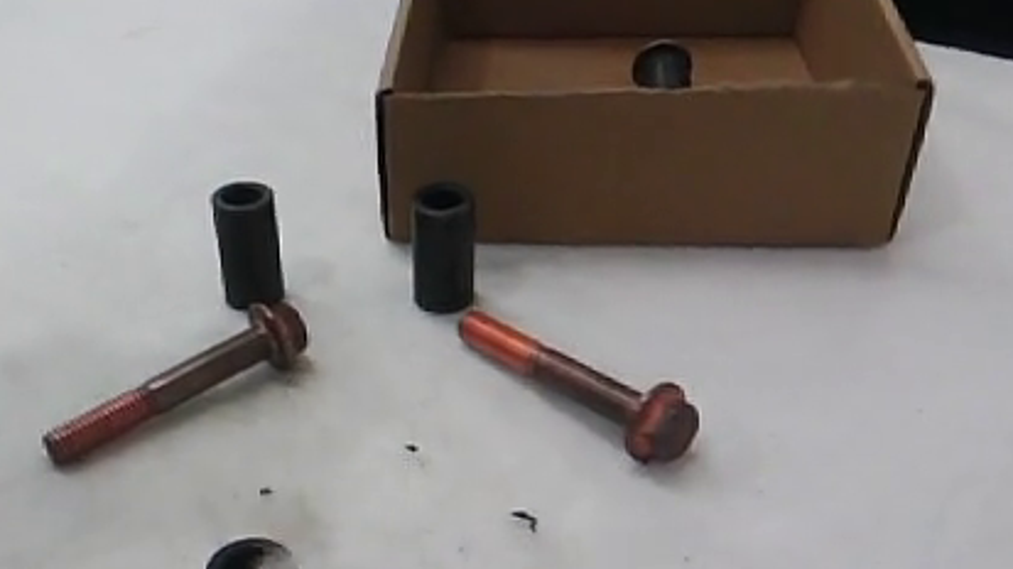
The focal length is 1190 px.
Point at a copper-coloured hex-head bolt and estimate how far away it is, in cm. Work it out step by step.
Position in the image: (275, 334)
Opposite edges: (44, 435), (303, 323)
Size in the image = sqrt((303 - 44)^2 + (435 - 323)^2) = 282 px
Real size ≈ 7.1 cm
Distance from the camera = focal length * real size / size in the image = 1190 * 7.1 / 282 = 30.0 cm
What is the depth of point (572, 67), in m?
0.446
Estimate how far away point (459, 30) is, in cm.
46.4
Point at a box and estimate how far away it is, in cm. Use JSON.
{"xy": [511, 99], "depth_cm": 33.3}
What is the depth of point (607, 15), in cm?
45.9
